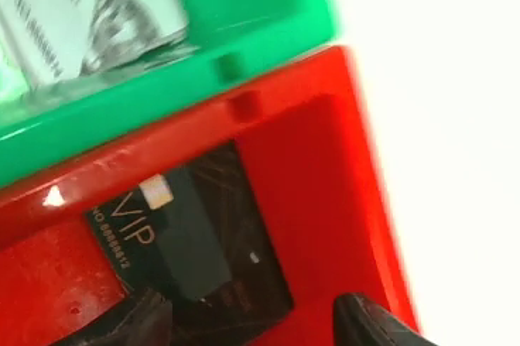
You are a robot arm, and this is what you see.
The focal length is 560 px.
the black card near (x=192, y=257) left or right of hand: left
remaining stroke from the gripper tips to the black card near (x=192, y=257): 45mm
